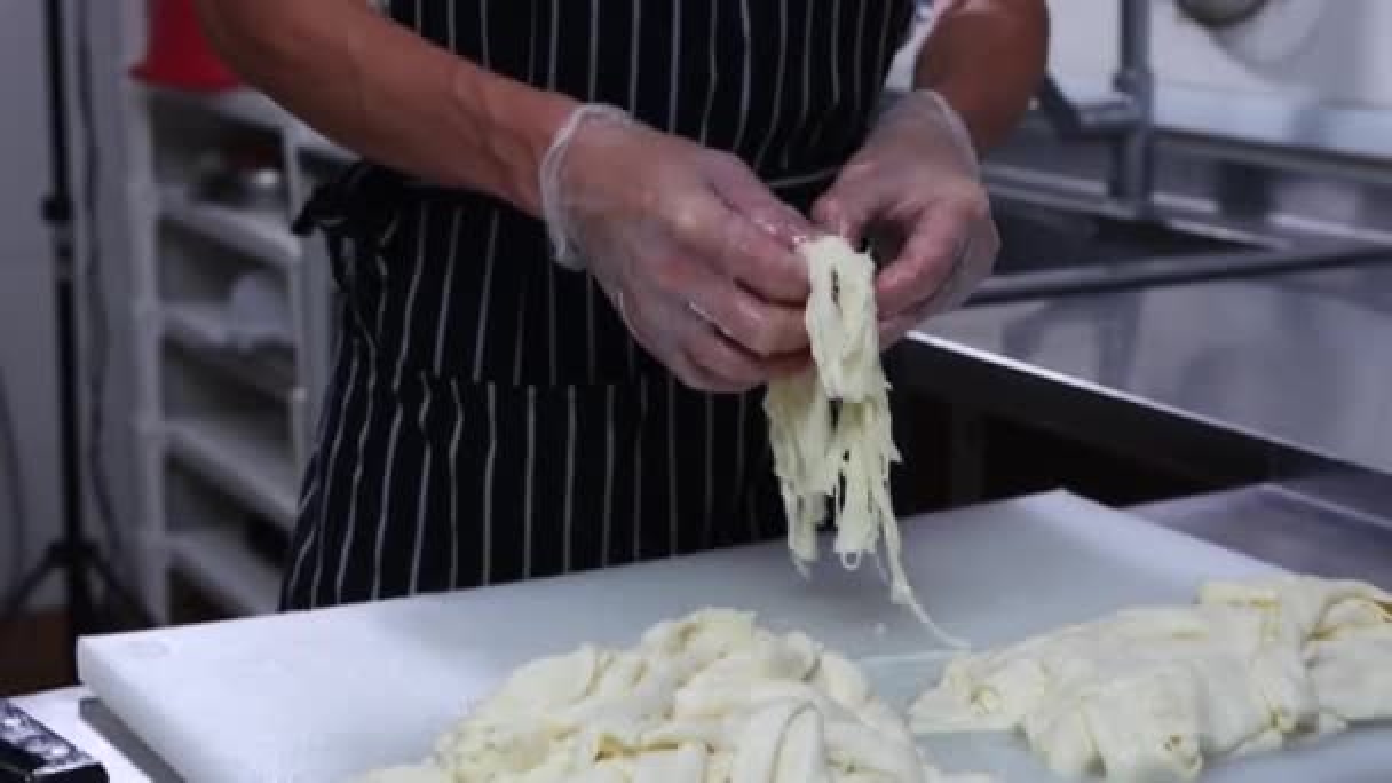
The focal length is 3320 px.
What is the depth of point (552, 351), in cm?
185.3
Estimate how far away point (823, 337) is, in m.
1.603
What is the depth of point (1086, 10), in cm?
273.7
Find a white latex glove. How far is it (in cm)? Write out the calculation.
Pixel: (681, 248)
Opposite edges: (564, 127), (797, 369)
Size in the image = √((797 - 564)² + (369 - 127)²) = 336 px
True size ≈ 16.6 cm
Depth = focal length × true size / size in the image = 3320 × 16.6 / 336 = 164.0 cm
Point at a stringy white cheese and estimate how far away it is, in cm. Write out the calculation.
Pixel: (839, 424)
Opposite edges: (825, 236), (852, 566)
Size in the image = √((852 - 825)² + (566 - 236)²) = 331 px
True size ≈ 16.7 cm
Depth = focal length × true size / size in the image = 3320 × 16.7 / 331 = 167.5 cm
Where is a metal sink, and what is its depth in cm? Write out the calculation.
Pixel: (1132, 252)
Opposite edges: (999, 257), (1365, 252)
Size in the image = √((1365 - 999)² + (257 - 252)²) = 366 px
True size ≈ 28.4 cm
Depth = focal length × true size / size in the image = 3320 × 28.4 / 366 = 257.6 cm
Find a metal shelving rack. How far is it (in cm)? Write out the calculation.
Pixel: (200, 349)
Opposite edges: (218, 97), (223, 610)
Size in the image = √((223 - 218)² + (610 - 97)²) = 513 px
True size ≈ 57.0 cm
Depth = focal length × true size / size in the image = 3320 × 57.0 / 513 = 368.9 cm
